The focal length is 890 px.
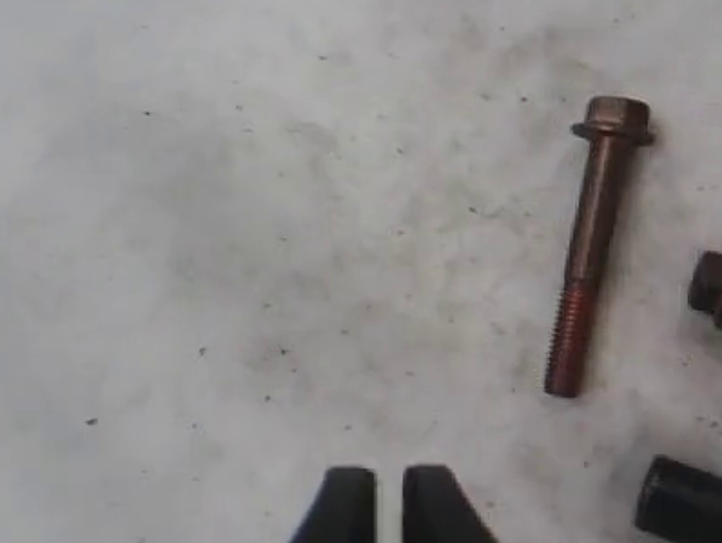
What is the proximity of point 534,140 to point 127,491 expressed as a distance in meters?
0.16

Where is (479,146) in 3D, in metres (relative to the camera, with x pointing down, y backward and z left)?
(-0.035, -0.247, -0.033)

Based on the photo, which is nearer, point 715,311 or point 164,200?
point 715,311

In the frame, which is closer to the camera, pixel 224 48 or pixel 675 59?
pixel 675 59

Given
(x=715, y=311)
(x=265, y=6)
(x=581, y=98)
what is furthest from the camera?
(x=265, y=6)

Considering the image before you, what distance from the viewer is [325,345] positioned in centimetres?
25.3

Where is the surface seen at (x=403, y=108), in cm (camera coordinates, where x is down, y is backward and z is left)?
(-4.7, -25.4, -1.2)

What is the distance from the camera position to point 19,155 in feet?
0.95

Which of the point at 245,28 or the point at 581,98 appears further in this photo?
the point at 245,28

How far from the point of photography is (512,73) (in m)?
0.25

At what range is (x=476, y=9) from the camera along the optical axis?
0.826ft

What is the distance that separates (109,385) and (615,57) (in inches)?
6.88

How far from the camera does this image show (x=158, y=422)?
266mm

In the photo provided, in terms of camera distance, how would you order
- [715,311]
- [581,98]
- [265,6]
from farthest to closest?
[265,6]
[581,98]
[715,311]

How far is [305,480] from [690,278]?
0.12 metres

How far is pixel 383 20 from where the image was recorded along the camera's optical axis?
25.9 cm

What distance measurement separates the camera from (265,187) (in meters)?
0.26

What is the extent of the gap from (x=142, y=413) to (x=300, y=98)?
0.343 ft

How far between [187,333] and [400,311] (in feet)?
0.21

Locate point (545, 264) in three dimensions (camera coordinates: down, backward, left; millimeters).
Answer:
(-2, -238, -50)

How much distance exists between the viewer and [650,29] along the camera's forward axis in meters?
0.24

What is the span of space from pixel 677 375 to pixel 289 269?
11.1 cm

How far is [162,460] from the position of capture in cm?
26.4
